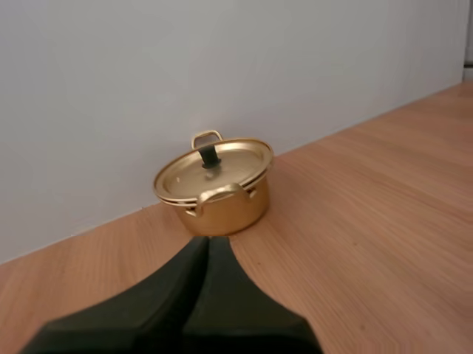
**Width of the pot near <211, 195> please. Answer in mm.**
163 mm

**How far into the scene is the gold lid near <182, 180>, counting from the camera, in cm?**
38.8 cm

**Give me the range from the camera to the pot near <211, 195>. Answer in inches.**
11.9 in

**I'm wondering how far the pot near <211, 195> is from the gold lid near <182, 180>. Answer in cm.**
10.0 cm

